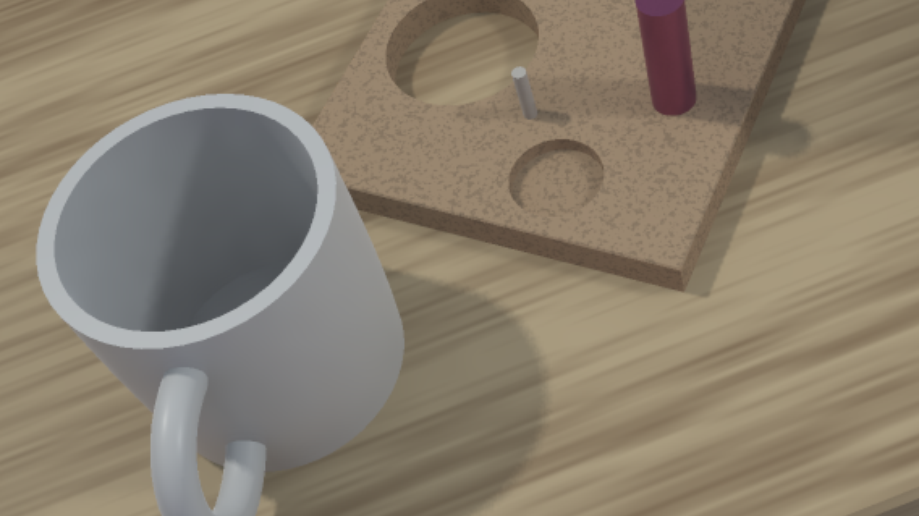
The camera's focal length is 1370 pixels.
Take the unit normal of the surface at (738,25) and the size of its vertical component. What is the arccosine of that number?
about 0 degrees

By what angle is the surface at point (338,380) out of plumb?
about 2 degrees

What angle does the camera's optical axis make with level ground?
about 53 degrees

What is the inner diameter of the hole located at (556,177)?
about 3 cm

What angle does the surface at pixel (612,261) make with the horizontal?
about 89 degrees

